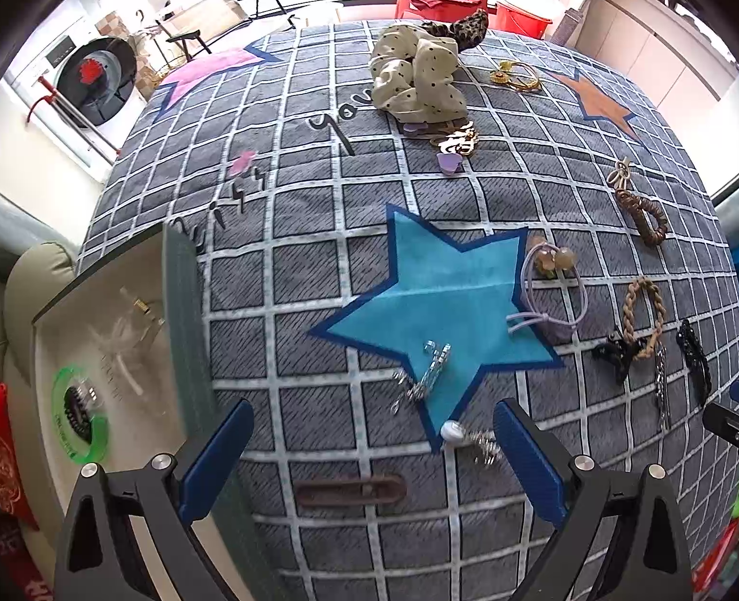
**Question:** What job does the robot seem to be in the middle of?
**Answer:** It seems to be sorting or tidying hair accessories, perhaps into the bin.

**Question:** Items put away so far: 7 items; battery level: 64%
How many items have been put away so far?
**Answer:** So far, 7 items have been put away.

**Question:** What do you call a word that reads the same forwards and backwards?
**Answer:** A palindrome

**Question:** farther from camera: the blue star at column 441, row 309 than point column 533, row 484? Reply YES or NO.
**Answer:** YES

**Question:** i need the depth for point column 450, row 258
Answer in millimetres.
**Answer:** 160

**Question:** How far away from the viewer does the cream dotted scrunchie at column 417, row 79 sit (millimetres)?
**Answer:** 156

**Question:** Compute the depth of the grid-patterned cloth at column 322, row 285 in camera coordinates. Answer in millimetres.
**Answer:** 160

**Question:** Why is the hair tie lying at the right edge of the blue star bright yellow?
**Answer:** It isn't yellow; it's pale purple.

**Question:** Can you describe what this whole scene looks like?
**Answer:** A robot gripper with blue pads hovers over a table covered by a dark grey cloth with white grid lines and colored stars. Hair ties, clips and a dotted scrunchie are spread across it, and an open bin on the left holds a few small items. A washing machine and some red containers can be seen in the background.

